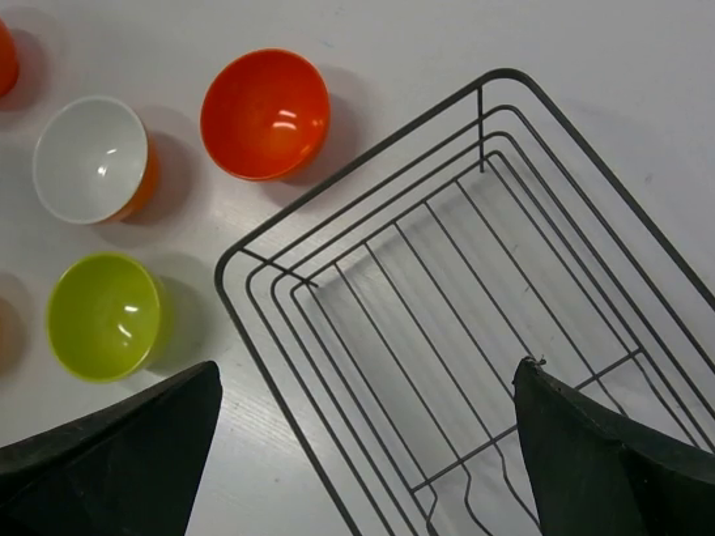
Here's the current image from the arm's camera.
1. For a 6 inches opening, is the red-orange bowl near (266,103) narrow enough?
yes
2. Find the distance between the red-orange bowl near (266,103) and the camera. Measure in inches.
Its depth is about 17.9 inches.
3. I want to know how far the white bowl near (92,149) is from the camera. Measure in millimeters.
I'd say 487 millimeters.
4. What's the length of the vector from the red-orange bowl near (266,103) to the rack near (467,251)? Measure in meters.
Looks like 0.222 meters.
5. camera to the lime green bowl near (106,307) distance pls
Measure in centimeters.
About 46.8 centimeters.
